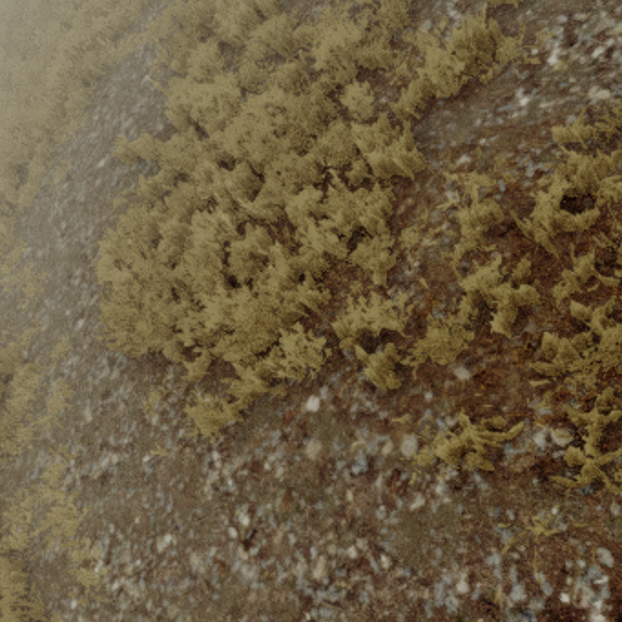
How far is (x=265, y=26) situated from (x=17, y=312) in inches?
241

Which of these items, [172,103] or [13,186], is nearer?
[172,103]

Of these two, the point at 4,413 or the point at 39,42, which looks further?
the point at 39,42

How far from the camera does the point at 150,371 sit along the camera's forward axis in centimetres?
722

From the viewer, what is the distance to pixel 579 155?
16.3ft

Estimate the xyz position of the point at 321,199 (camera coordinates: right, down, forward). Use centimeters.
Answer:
(10, -124, 689)

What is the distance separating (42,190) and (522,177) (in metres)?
9.39

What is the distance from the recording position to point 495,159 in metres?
5.67

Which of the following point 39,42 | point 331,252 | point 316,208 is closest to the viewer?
point 331,252

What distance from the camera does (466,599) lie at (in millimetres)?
4136

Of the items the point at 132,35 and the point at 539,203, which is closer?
the point at 539,203

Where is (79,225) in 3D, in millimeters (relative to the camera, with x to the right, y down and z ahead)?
(-4012, -1436, 9980)

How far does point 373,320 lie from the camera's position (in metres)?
5.31

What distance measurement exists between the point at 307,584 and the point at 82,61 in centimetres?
1166

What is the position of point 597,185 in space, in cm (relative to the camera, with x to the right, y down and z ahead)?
(231, -99, 508)

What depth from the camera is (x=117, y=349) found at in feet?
23.9

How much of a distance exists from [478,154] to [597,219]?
1.42 metres

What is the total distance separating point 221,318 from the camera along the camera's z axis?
615cm

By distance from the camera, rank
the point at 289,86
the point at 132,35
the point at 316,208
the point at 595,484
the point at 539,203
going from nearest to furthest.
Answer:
the point at 595,484
the point at 539,203
the point at 316,208
the point at 289,86
the point at 132,35

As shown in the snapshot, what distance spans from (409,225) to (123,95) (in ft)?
24.8

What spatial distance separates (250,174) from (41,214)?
5.69 m

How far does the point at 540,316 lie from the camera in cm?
485

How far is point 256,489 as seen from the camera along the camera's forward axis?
5.54 m
